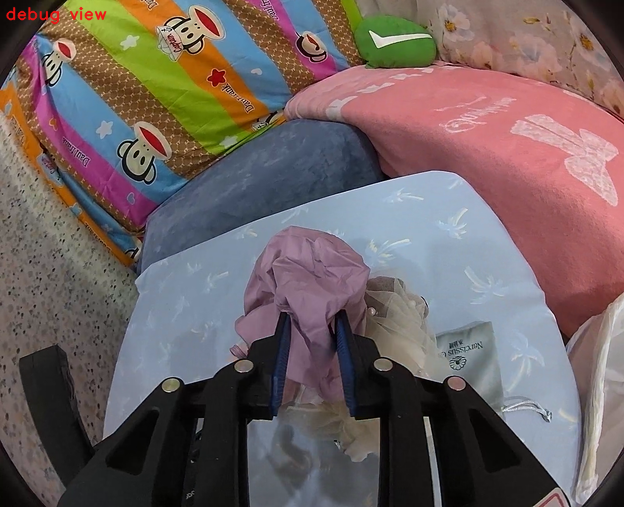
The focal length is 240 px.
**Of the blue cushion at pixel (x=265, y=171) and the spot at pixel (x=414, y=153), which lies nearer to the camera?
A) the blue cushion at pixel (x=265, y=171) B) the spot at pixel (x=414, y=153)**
B

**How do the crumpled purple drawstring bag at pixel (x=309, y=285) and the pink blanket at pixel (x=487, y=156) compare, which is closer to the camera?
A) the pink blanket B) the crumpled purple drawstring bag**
B

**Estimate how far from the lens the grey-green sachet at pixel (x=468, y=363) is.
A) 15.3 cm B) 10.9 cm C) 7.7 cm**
A

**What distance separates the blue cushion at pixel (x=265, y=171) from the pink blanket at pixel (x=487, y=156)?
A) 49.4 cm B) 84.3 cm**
A

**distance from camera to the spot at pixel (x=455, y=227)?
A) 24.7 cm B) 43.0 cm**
A

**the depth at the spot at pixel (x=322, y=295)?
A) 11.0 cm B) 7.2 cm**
A

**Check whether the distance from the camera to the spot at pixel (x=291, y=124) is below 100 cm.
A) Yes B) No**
A

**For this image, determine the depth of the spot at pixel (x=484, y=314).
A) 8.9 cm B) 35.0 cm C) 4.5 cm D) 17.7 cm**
D

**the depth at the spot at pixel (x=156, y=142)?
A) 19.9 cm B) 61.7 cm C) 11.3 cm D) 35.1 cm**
B

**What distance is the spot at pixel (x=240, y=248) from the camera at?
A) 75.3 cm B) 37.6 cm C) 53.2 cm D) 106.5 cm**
B

